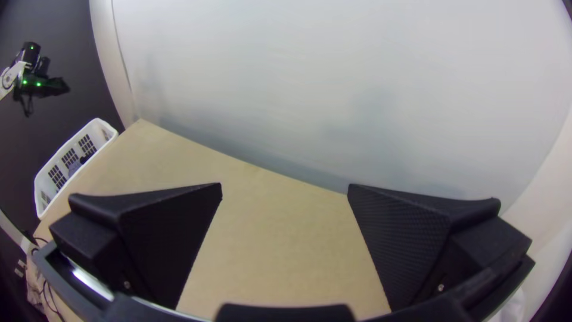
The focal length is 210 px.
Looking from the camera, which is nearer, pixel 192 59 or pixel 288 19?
pixel 288 19

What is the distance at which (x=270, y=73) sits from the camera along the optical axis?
0.505 meters

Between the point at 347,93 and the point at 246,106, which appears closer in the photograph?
the point at 347,93

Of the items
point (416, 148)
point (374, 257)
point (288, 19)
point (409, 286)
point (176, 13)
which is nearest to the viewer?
point (409, 286)

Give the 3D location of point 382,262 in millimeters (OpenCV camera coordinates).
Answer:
(41, 53, 67)

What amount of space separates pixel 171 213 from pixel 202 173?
1.603 feet

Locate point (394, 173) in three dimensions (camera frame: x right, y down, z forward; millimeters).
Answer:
(305, 105, 518)

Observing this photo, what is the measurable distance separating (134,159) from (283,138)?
49.9 centimetres

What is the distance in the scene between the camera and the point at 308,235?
38.6 centimetres

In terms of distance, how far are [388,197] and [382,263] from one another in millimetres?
31

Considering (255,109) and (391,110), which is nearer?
(391,110)

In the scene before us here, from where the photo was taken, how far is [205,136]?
0.786 metres

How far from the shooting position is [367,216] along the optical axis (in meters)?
0.085

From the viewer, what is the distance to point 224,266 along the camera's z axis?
0.326 meters

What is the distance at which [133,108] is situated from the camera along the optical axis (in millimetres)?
1019

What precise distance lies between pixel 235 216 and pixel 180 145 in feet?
1.050

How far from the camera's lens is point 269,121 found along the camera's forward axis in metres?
0.603

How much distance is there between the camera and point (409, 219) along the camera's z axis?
2.18 inches

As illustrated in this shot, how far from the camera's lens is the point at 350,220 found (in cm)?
41.0

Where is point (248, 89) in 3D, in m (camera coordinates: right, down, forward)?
(-0.109, -0.133, 0.563)

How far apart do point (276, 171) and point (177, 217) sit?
0.668 metres

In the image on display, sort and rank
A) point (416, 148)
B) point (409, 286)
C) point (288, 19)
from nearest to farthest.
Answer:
point (409, 286) < point (288, 19) < point (416, 148)

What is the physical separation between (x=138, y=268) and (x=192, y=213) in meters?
0.037
